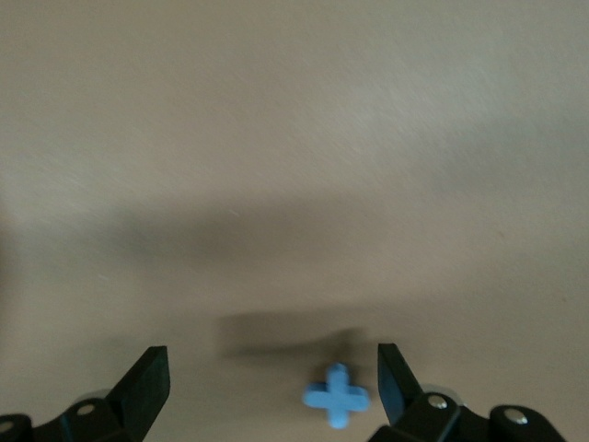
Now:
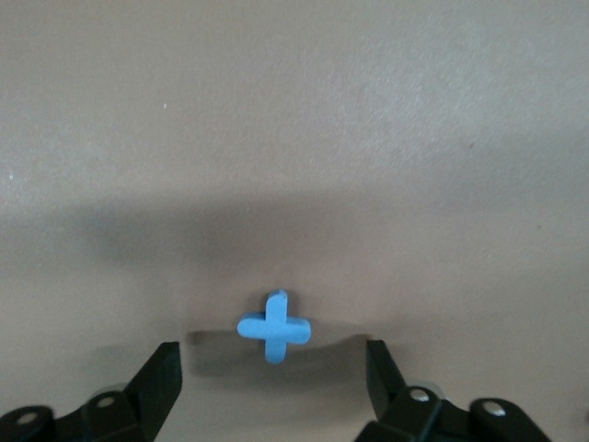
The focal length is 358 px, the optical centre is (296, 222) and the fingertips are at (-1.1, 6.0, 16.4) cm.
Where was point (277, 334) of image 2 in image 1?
[339, 403]
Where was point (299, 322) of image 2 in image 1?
[357, 392]
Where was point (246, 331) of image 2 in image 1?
[309, 402]
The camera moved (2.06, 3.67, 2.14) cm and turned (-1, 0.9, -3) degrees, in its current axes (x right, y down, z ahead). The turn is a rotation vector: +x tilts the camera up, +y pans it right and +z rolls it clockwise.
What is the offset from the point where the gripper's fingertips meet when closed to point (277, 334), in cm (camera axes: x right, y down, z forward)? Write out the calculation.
In image 1: (339, 403)
Lens distortion: small
Corrected for the turn = (339, 403) rotated by (1, -0.9, 3) degrees = (324, 397)
Shift in y = 397 - 334 = 63 px
Pixels from centre = 397 - 222 = 175 px
Depth = (focal length × move down - pixels from centre × move ahead) / shift = (358 × 3.67 - 175 × 2.14) / 63 = (1313.86 - 374.5) / 63 = 939.36 / 63 = 14.9 cm
Right of the camera = (x - centre x) × depth / focal length = (277 - 296) × 14.9 / 358 = -0.8 cm
Down from the camera = (y - centre y) × depth / focal length = (334 - 222) × 14.9 / 358 = 4.7 cm
From the fingertips = (right, down, depth) - fingertips = (-0.8, 4.7, 14.9) - (-1.1, 6.0, 16.4) = (0.3, -1.3, -1.5) cm
Between the fingers? maybe
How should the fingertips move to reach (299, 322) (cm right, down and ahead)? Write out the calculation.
In image 1: (357, 392)
Lens distortion: small
Corrected for the turn = (357, 392) rotated by (1, -0.9, 3) degrees = (342, 387)
Shift in y = 387 - 322 = 65 px
Pixels from centre = 387 - 222 = 165 px
Depth = (focal length × move down - pixels from centre × move ahead) / shift = (358 × 3.67 - 165 × 2.14) / 65 = (1313.86 - 353.1) / 65 = 960.76 / 65 = 14.8 cm
Right of the camera = (x - centre x) × depth / focal length = (299 - 296) × 14.8 / 358 = 0.1 cm
Down from the camera = (y - centre y) × depth / focal length = (322 - 222) × 14.8 / 358 = 4.1 cm
From the fingertips = (right, down, depth) - fingertips = (0.1, 4.1, 14.8) - (-1.1, 6.0, 16.4) = (1.2, -1.9, -1.6) cm
Between the fingers? no
